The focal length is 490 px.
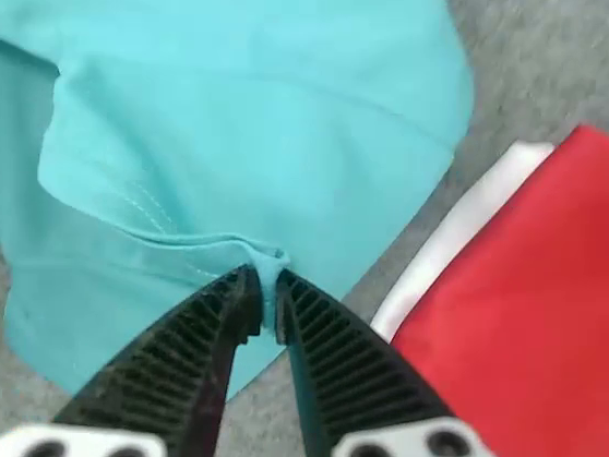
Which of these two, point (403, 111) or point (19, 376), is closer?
point (403, 111)

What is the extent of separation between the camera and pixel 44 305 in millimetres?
215

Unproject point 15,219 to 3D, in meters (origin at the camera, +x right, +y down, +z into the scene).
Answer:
(-0.119, -0.004, 0.204)

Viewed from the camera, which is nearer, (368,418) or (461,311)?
(368,418)

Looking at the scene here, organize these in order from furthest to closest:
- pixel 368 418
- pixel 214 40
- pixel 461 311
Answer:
pixel 461 311 > pixel 214 40 > pixel 368 418

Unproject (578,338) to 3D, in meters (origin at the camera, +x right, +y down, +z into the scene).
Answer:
(0.119, 0.048, 0.219)

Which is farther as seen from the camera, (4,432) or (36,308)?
(4,432)

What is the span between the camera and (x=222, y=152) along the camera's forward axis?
0.606 ft

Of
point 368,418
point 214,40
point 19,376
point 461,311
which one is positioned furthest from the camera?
point 19,376

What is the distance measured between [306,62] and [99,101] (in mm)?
76

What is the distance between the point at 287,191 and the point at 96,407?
0.116 m

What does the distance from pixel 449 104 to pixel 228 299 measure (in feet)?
0.397

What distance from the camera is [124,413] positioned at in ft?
0.277

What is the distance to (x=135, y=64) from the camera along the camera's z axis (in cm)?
17.7

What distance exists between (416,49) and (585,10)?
0.266 ft

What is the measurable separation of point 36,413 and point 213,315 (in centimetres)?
19.0

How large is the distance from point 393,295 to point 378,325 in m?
0.016

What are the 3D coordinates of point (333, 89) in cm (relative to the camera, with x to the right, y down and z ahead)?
(1.1, -5.2, 18.5)

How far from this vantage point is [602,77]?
0.215m

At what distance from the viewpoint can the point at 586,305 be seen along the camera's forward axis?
0.708 ft

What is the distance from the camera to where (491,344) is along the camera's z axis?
0.210 m

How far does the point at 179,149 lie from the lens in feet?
0.600

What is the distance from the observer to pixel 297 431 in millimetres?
259
